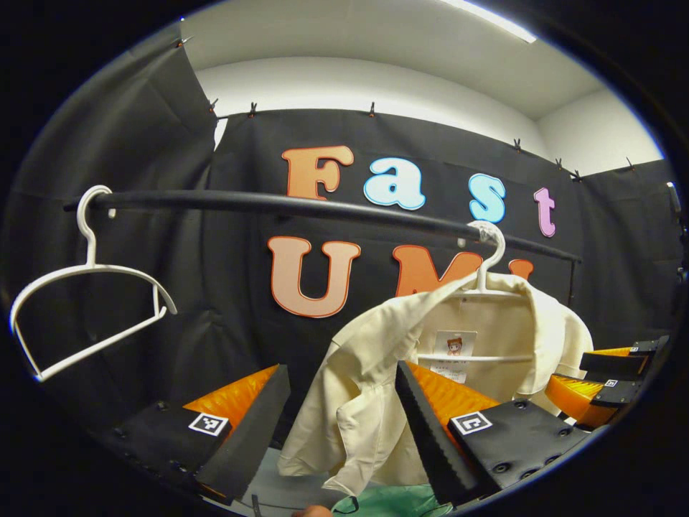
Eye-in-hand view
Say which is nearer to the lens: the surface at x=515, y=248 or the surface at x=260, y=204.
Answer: The surface at x=260, y=204
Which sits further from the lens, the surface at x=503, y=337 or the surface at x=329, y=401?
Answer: The surface at x=329, y=401
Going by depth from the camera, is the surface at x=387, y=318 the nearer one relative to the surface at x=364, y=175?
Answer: Yes
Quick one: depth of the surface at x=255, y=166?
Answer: ~92.9 centimetres
